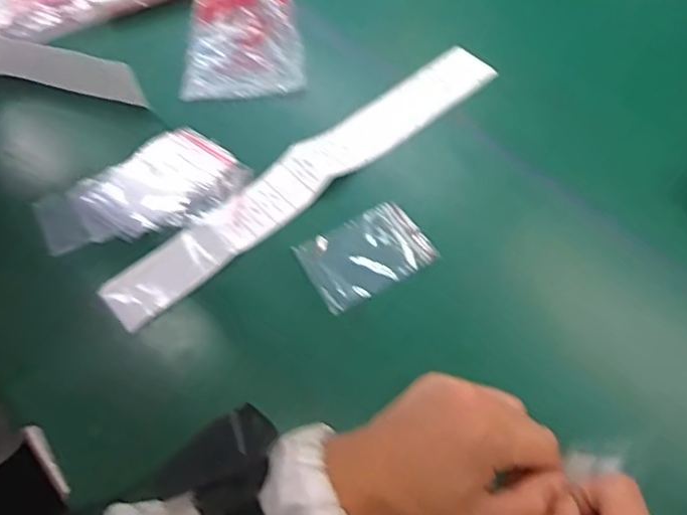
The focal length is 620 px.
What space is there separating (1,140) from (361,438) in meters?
0.53

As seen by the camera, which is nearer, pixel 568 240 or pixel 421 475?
pixel 421 475

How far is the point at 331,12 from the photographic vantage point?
0.81m

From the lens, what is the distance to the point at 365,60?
81.1 cm

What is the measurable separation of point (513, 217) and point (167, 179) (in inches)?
13.46

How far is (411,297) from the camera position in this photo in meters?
0.56

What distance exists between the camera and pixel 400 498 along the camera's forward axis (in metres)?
0.32

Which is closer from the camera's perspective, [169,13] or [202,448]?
[202,448]

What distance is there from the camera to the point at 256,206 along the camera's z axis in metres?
0.57

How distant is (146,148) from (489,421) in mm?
443

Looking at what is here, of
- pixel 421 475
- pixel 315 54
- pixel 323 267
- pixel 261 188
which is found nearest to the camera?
pixel 421 475

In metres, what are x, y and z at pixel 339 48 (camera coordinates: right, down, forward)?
(-0.005, -0.273, 0.816)

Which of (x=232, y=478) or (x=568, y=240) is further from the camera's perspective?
(x=568, y=240)

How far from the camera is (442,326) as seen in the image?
54.1 cm

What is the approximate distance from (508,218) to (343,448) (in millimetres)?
342

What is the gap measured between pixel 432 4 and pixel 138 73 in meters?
0.37

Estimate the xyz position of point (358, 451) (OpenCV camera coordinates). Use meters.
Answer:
(0.008, 0.106, 0.341)

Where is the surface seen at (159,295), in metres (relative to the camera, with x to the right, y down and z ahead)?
(-0.154, 0.032, 0.527)

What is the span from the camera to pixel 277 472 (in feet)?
1.11

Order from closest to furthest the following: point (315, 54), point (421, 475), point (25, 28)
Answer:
point (421, 475) < point (25, 28) < point (315, 54)

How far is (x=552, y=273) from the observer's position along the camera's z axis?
0.57 m

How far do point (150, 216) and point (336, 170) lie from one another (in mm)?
172

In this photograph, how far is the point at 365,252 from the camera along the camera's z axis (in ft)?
1.76
